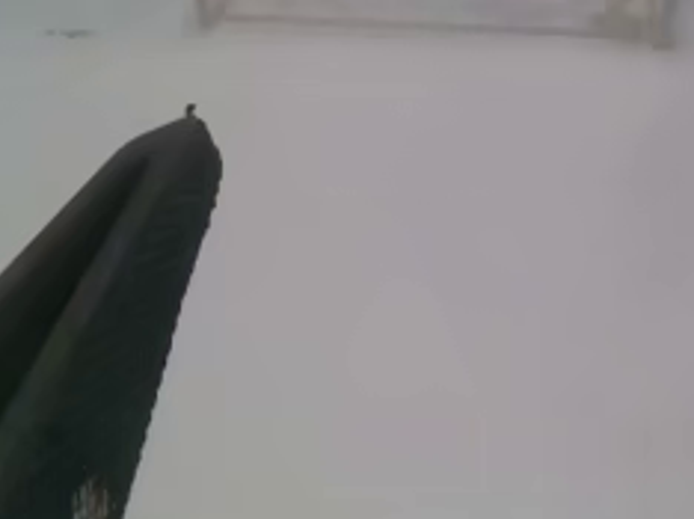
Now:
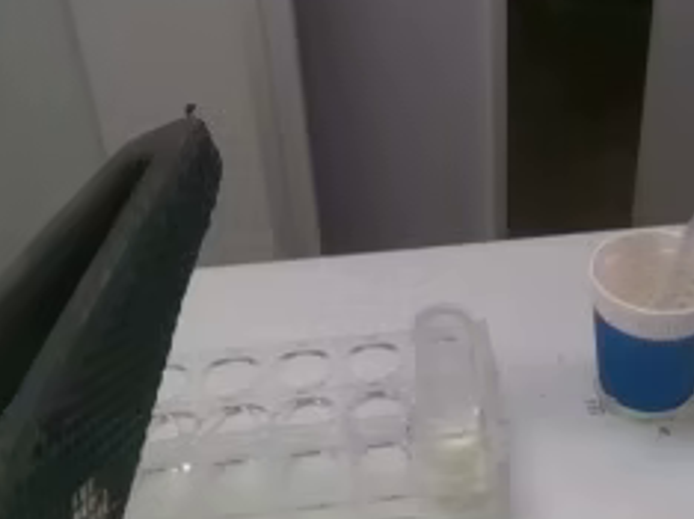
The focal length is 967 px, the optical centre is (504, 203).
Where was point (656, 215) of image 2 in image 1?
out of view
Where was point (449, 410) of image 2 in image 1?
out of view
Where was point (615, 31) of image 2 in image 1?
out of view
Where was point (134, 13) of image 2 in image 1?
out of view
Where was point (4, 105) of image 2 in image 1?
out of view
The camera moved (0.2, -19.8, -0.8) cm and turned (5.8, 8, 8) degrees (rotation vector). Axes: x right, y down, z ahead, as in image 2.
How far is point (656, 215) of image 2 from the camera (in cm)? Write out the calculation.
In image 1: out of view, so can't triangulate
Estimated depth ≈ 182.4 cm
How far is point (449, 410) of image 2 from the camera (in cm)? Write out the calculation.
In image 1: out of view, so can't triangulate
Estimated depth ≈ 46.8 cm
